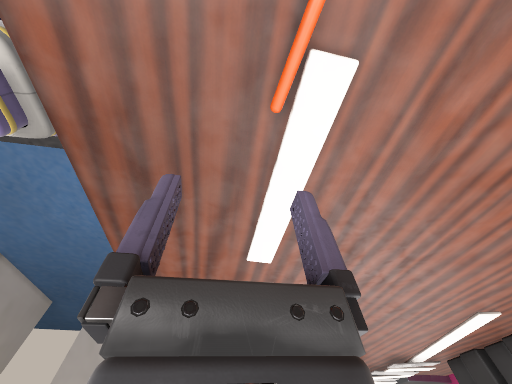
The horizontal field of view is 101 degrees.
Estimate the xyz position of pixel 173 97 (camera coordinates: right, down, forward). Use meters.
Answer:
(-0.089, -0.101, 0.226)

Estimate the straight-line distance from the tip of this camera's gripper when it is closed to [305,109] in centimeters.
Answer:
14.6

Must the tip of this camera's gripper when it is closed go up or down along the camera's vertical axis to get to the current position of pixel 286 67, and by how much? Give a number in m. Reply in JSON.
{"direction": "up", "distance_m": 0.118}

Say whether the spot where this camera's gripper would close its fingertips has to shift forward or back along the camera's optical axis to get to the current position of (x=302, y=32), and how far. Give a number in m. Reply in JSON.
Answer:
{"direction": "forward", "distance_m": 0.051}

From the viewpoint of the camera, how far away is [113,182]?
0.980ft

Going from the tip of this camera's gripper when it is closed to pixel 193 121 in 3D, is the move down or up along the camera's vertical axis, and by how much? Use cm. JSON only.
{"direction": "up", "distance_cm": 8.2}

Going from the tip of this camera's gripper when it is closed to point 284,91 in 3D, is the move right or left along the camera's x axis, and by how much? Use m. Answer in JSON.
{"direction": "right", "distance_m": 0.038}

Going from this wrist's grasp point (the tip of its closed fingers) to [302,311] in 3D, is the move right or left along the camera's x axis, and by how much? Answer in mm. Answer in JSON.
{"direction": "right", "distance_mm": 24}

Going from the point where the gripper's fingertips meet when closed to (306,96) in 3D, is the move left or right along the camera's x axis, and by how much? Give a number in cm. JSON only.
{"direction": "right", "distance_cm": 6.2}

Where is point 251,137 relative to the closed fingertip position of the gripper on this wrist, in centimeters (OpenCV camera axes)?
(0.4, -6.7, 12.5)

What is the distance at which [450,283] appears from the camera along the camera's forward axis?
47.9 centimetres

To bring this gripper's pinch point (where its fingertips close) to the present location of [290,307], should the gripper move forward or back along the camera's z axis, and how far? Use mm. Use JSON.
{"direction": "back", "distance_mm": 66}

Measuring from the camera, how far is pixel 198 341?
5.3cm

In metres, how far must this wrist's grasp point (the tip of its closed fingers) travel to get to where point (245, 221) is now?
0.23

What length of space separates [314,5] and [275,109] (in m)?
0.09

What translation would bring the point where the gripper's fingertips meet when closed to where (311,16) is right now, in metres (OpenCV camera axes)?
(0.056, -0.145, 0.044)

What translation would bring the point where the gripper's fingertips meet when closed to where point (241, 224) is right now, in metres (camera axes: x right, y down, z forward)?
(-0.014, 0.054, 0.224)

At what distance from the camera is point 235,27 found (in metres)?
0.19
